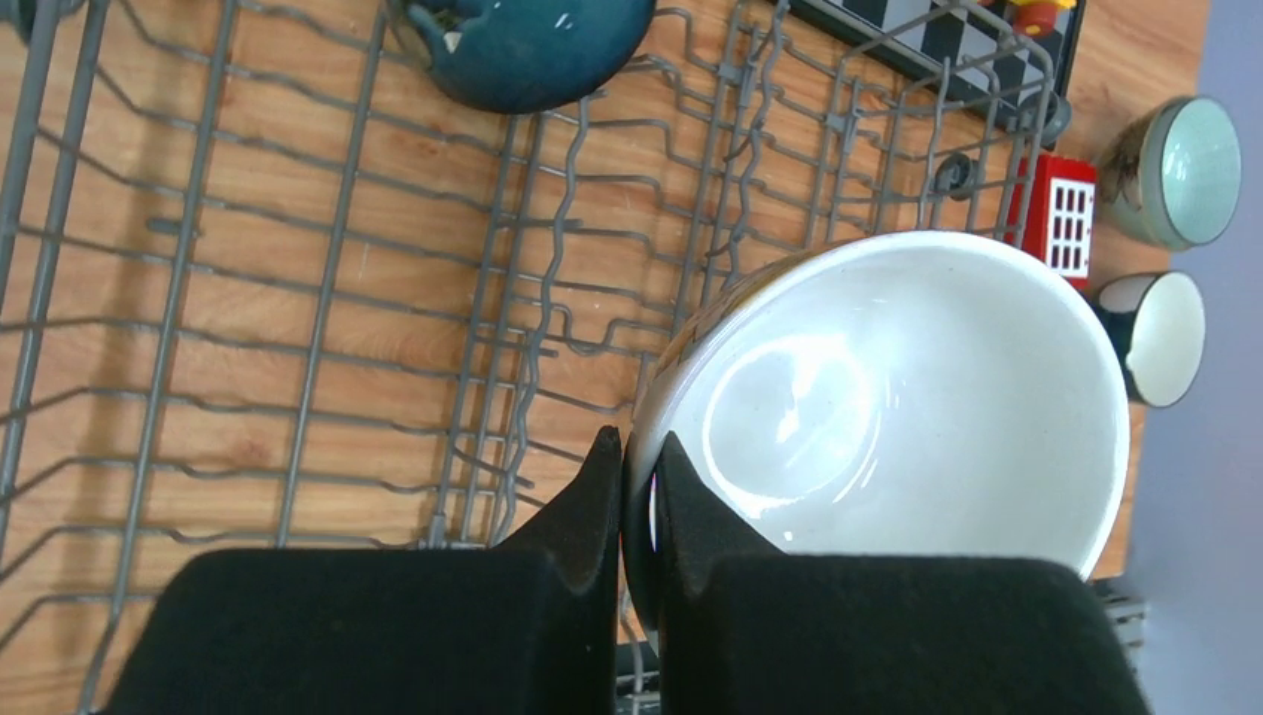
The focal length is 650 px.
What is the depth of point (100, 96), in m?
0.26
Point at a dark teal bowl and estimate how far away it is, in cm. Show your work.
Position in the image: (514, 55)
Opposite edges: (414, 57), (630, 57)
Size in the image = 630 − 414 = 216 px
True size ≈ 9.0 cm
Distance = focal length × true size ÷ size in the image = 650 × 9.0 ÷ 216 = 27.1 cm
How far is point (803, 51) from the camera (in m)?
0.41
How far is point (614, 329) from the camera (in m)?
0.37
